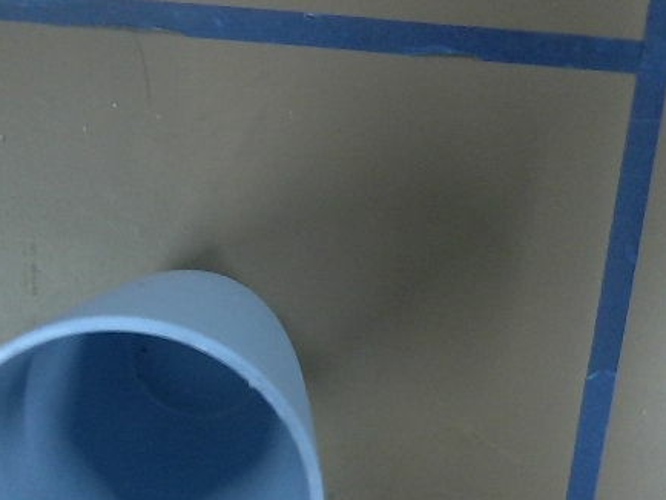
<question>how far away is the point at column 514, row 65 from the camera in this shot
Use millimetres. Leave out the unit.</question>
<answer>224</answer>
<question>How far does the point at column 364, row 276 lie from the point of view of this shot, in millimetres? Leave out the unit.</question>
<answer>233</answer>
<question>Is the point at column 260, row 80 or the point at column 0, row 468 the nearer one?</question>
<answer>point at column 0, row 468</answer>
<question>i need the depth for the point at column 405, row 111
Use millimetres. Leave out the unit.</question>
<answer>225</answer>
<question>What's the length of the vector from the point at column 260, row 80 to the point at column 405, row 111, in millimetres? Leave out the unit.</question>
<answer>46</answer>
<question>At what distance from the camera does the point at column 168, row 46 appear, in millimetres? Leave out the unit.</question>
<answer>219</answer>
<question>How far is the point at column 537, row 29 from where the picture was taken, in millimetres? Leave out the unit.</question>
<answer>222</answer>
